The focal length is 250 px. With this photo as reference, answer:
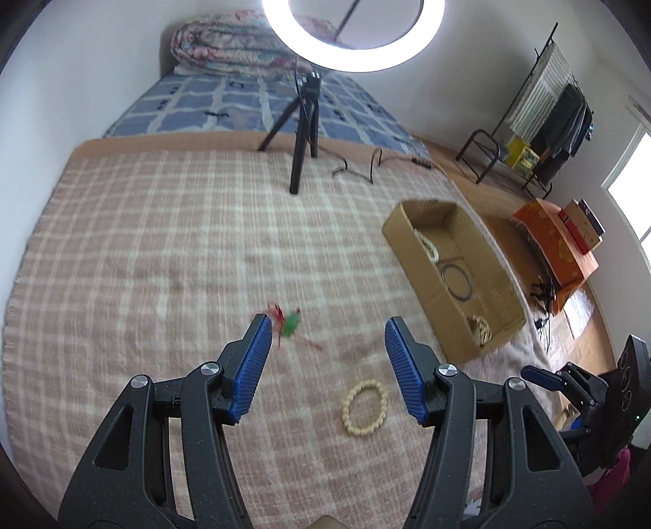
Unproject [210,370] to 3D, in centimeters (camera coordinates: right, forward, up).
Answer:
(-3.9, 7.2, -3.8)

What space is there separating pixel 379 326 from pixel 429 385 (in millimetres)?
239

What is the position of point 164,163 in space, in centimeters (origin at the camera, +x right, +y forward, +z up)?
(-28.6, 35.5, 16.5)

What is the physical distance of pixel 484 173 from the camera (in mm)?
1589

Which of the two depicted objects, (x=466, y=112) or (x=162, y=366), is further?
(x=466, y=112)

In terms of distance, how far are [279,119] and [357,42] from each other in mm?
193

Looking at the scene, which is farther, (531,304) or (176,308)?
(531,304)

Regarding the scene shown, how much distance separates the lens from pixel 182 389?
0.061 m

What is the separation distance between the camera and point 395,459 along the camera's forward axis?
20.3cm

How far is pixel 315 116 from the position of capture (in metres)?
0.387

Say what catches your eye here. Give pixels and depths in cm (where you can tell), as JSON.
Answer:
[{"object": "checked blanket", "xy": [143, 244], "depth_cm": 26.2}, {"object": "cream bead bracelet", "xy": [364, 407]}]

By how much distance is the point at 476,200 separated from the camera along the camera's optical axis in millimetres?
1465

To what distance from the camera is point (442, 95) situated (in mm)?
1502

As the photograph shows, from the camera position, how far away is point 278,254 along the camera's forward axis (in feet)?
1.056

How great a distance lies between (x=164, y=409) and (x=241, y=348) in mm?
39

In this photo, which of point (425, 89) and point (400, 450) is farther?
point (425, 89)

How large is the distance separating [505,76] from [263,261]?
2.450m

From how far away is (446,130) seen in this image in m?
1.795
